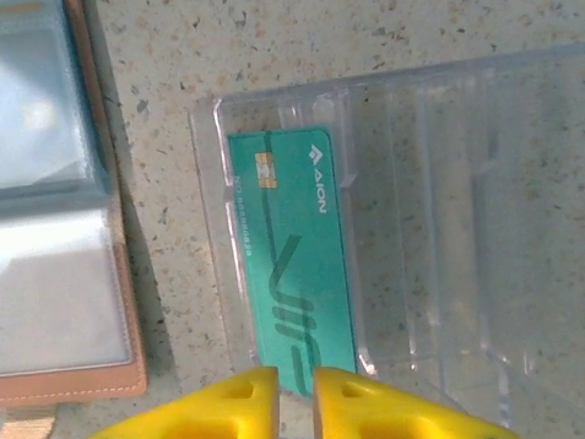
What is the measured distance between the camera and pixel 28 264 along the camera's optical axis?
6.78 inches

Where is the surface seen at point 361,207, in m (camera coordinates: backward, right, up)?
(-0.174, 0.025, 0.004)

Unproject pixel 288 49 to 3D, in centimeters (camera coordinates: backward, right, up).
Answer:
(-16.3, -0.1, 5.8)

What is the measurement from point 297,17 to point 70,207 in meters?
0.10

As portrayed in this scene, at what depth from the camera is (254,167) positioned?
0.484 feet

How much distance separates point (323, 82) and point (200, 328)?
10.3 cm

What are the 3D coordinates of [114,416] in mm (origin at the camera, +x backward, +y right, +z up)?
(-198, -73, -81)

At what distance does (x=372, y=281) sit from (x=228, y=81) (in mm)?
89

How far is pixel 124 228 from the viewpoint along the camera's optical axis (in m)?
0.18

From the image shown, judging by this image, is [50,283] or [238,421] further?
[50,283]

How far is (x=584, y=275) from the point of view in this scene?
0.18 m

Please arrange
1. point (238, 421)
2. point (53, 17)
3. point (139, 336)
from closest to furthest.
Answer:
point (238, 421)
point (53, 17)
point (139, 336)

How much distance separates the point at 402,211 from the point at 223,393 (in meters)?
0.11

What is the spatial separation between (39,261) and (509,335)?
0.18 meters

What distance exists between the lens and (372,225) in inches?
6.89

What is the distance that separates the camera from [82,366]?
0.588ft

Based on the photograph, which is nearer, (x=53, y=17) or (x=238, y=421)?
(x=238, y=421)

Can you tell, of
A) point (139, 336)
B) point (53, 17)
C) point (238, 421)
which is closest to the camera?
point (238, 421)

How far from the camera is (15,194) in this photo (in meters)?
0.16

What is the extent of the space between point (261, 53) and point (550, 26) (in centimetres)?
9.7

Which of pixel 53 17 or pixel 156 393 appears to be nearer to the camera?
pixel 53 17

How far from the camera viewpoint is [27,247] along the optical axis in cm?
17.1

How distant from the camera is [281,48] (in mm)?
163
